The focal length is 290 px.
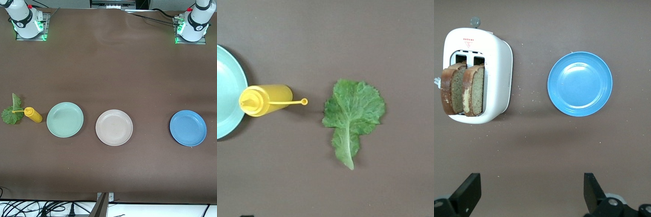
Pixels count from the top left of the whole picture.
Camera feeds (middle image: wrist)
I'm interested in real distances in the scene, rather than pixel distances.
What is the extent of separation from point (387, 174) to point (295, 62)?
0.962 ft

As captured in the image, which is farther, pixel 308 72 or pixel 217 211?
pixel 217 211

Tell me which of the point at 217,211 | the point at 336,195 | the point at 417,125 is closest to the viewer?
the point at 417,125

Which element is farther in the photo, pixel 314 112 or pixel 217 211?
pixel 217 211

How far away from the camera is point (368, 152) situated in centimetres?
58.3

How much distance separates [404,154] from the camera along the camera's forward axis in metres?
0.571

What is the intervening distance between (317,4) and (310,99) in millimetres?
183

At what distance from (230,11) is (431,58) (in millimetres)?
404

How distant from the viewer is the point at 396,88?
560 mm

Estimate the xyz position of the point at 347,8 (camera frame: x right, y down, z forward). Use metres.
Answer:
(0.043, -0.192, 0.558)

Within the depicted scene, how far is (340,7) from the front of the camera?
560 millimetres

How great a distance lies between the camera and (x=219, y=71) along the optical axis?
1.979 feet

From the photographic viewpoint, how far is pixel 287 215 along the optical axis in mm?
623

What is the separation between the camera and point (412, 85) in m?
0.554

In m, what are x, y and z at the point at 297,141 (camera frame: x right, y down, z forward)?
(-0.056, 0.068, 0.602)

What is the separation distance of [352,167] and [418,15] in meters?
0.318

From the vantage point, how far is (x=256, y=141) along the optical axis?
0.615 metres
